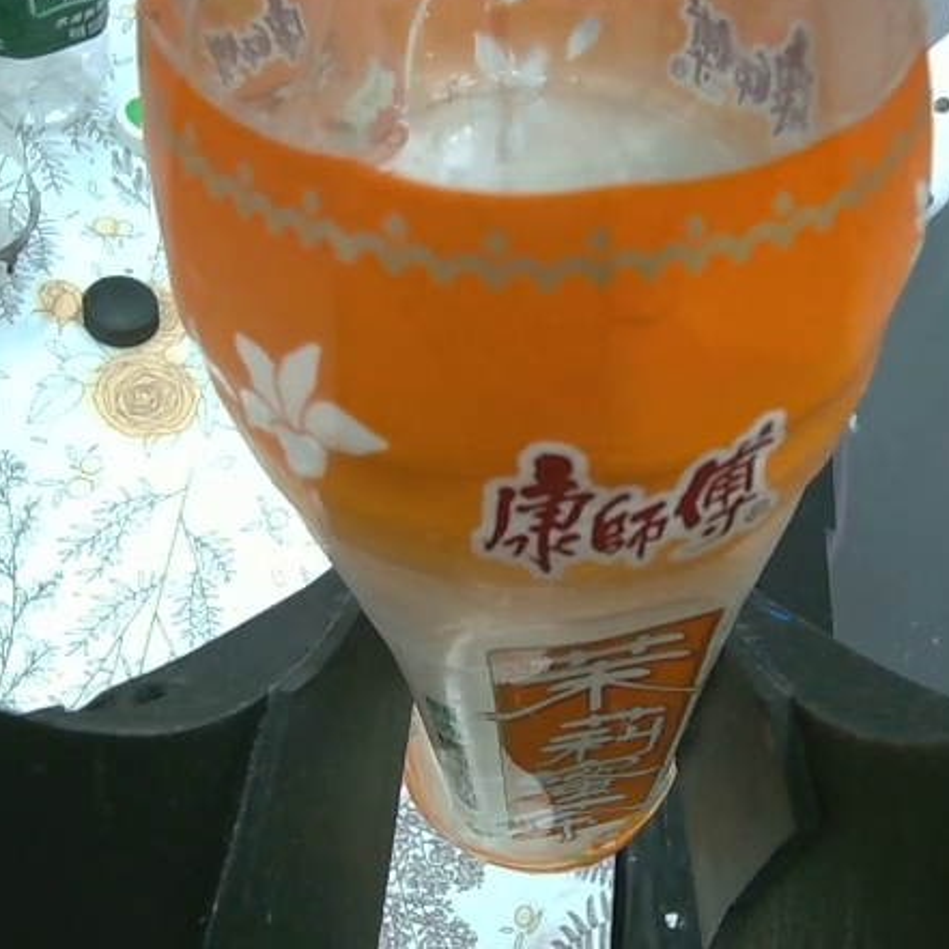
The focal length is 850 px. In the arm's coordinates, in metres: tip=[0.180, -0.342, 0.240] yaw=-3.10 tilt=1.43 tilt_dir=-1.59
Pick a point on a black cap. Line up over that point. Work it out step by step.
Black cap: at (121, 315)
Spot straight below the gripper: (318, 754)
Offset right in the picture ≈ -0.110 m
Offset up in the picture ≈ 0.166 m
Picture right, in the arm's axes = (cos(yaw), sin(yaw)) = (cos(-3.10), sin(-3.10)) = (-0.999, -0.042)
Picture up, in the arm's axes = (-sin(yaw), cos(yaw)) = (0.042, -0.999)
Move = offset right × picture right + offset up × picture up = -0.110 × (-0.999, -0.042) + 0.166 × (0.042, -0.999) = (0.117, -0.161) m
New position = tip + move = (0.180, -0.342) + (0.117, -0.161) = (0.297, -0.503) m
Length of the move = √(0.117² + (-0.161)²) = 0.199 m
Lined up before the move (within 0.02 m)? 0.199 ≥ 0.02, so no
